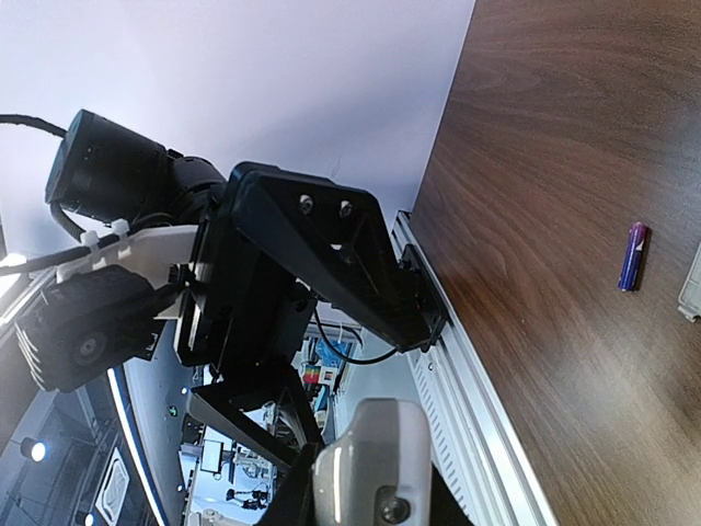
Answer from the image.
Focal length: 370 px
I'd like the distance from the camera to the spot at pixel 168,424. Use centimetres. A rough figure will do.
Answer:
441 cm
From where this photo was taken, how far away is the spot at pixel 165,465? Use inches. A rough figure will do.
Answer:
166 in
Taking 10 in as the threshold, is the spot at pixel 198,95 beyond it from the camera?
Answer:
Yes
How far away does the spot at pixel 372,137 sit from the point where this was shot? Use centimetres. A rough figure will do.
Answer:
62 cm
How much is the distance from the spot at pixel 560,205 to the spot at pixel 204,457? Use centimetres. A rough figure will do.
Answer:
370 cm
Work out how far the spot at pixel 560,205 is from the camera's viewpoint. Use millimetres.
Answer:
274 mm
